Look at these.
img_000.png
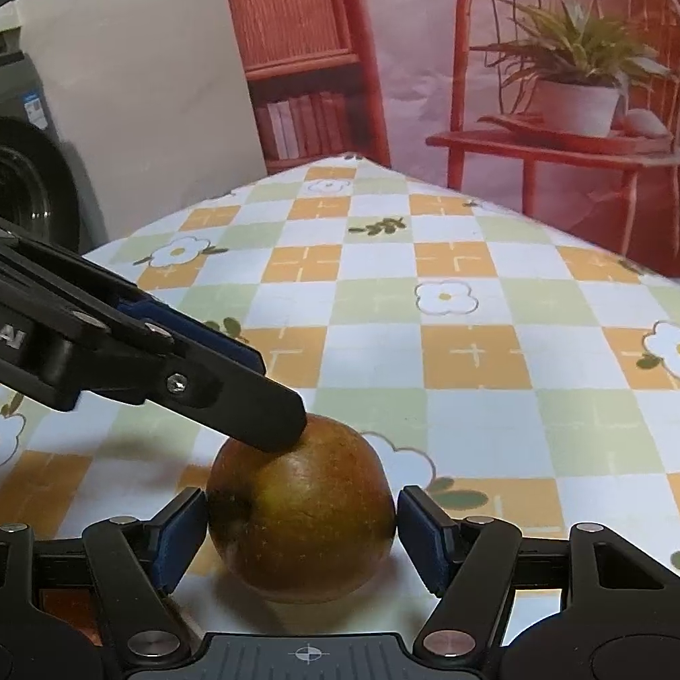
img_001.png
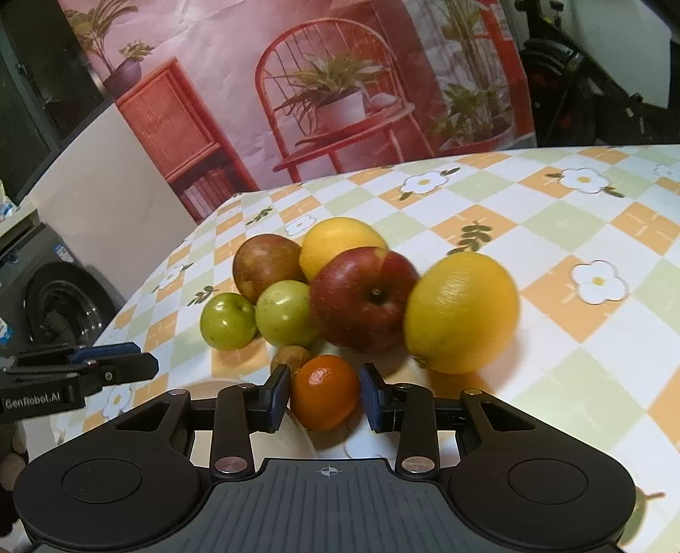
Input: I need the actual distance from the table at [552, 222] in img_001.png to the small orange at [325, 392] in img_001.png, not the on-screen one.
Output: Around 21.5cm.
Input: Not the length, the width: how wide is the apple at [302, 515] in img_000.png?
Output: Approximately 5.2cm.
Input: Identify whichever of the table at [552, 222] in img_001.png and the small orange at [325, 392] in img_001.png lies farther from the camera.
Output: That's the table.
